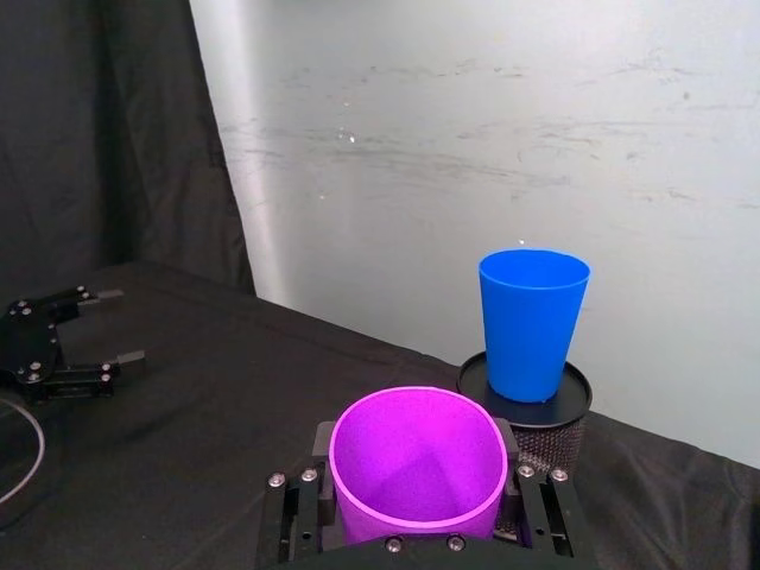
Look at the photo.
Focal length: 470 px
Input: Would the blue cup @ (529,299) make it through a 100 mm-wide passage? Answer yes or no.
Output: yes
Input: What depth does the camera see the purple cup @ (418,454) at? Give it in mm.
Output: Looks like 165 mm.
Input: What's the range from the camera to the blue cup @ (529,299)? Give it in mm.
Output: 249 mm, roughly.
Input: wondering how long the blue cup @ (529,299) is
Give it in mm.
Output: Roughly 95 mm at its longest.
